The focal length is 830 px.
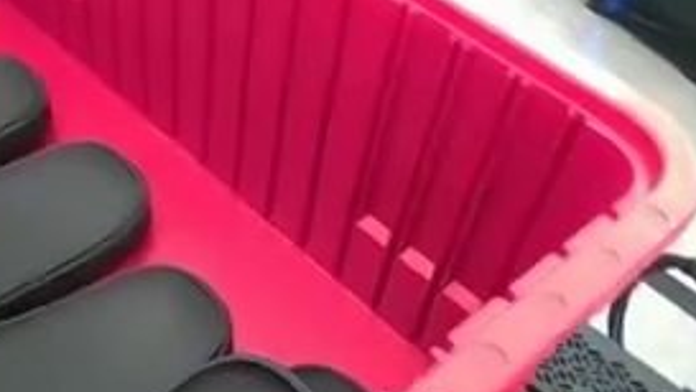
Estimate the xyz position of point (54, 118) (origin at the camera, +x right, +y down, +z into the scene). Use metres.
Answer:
(-0.197, -0.051, 0.560)

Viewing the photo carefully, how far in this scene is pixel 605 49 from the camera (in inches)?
96.63

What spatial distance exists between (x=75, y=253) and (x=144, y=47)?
0.508 feet

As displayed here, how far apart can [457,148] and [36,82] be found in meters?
0.295

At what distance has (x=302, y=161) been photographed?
18.46 inches

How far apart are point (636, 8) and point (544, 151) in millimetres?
2369

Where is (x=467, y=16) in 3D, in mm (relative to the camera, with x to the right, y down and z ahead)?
(51, -75, 360)

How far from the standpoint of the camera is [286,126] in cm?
46.5

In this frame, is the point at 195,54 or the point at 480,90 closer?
the point at 480,90

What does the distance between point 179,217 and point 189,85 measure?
81 mm

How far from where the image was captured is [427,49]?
377 millimetres

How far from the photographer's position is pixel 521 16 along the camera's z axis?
252.1cm

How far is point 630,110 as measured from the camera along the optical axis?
12.55 inches

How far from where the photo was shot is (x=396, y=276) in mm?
450

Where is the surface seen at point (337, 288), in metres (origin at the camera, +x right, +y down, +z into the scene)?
(-0.006, 0.056, 0.489)

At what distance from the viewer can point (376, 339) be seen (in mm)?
465

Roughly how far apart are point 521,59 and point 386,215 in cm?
12.3

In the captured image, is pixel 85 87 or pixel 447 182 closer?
pixel 447 182

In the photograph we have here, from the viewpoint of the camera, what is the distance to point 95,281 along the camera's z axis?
456 mm

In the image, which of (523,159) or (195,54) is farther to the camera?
(195,54)

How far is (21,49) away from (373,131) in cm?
31.7
